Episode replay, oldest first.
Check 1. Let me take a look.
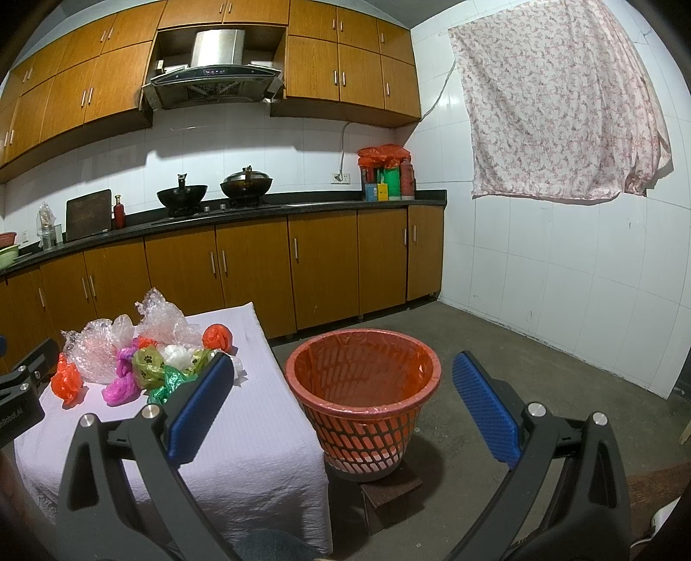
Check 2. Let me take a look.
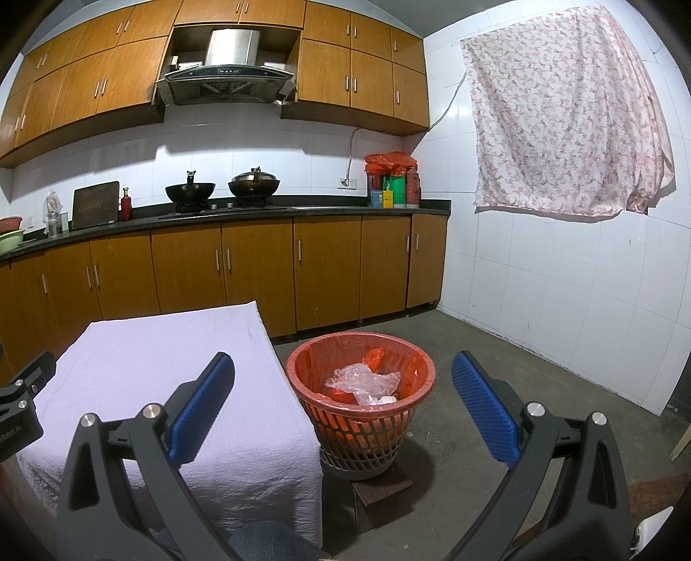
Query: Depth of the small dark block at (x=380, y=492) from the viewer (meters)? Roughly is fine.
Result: 0.4 meters.
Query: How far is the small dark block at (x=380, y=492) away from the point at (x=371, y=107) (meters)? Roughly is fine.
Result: 2.0 meters.
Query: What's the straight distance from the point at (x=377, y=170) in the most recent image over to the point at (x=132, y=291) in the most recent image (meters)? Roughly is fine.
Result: 1.9 meters.
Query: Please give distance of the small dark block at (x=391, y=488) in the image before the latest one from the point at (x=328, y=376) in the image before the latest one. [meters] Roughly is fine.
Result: 0.3 meters.
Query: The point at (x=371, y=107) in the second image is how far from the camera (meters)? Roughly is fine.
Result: 1.6 meters.
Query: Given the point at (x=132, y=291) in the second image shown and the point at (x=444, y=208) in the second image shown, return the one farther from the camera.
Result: The point at (x=444, y=208) in the second image shown.
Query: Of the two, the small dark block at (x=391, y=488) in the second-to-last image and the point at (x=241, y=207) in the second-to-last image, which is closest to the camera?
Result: The small dark block at (x=391, y=488) in the second-to-last image.
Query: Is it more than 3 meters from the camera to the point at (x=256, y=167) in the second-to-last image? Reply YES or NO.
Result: NO.
